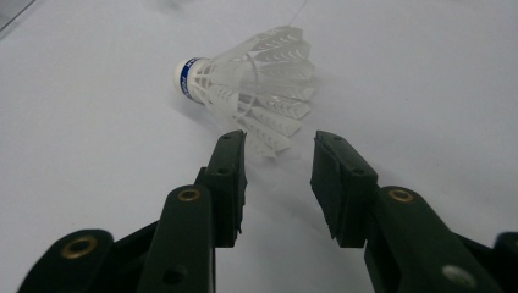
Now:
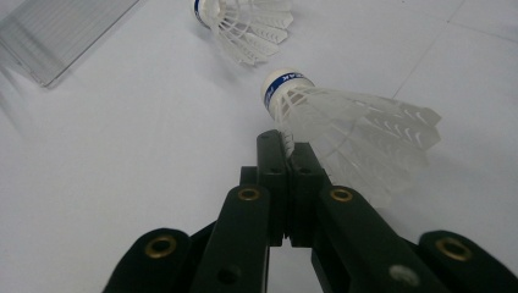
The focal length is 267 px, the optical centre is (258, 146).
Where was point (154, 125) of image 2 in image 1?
[106, 52]
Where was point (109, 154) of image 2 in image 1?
[64, 82]
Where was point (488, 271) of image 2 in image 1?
on the gripper
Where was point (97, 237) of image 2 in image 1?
[57, 146]
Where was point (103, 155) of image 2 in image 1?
[58, 83]
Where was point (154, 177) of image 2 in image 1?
[109, 90]
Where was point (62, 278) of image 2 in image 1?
[25, 184]
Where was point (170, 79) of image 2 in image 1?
[118, 16]
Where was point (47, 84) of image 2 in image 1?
out of view
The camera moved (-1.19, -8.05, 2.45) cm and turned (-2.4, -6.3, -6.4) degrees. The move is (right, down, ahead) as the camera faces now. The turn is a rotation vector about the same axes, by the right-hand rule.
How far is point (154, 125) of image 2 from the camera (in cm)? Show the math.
Same point in image 1: (106, 52)
Lens distortion: small
With the camera's turn undone = (106, 52) rotated by (2.4, 6.3, 6.4) degrees = (152, 30)
Shift in y = 30 - 125 = -95 px
Pixels from centre = 30 - 146 = -116 px
Depth = (focal length * move down - pixels from centre * move ahead) / shift = (267 * (-8.05) - (-116) * 2.45) / (-95) = (-2149.35 - (-284.2)) / (-95) = -1865.15 / (-95) = 19.6 cm
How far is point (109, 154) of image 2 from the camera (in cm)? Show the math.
Same point in image 1: (64, 82)
Lens distortion: small
With the camera's turn undone = (64, 82) rotated by (2.4, 6.3, 6.4) degrees = (112, 56)
Shift in y = 56 - 154 = -98 px
Pixels from centre = 56 - 146 = -90 px
Depth = (focal length * move down - pixels from centre * move ahead) / shift = (267 * (-8.05) - (-90) * 2.45) / (-98) = (-2149.35 - (-220.5)) / (-98) = -1928.85 / (-98) = 19.7 cm
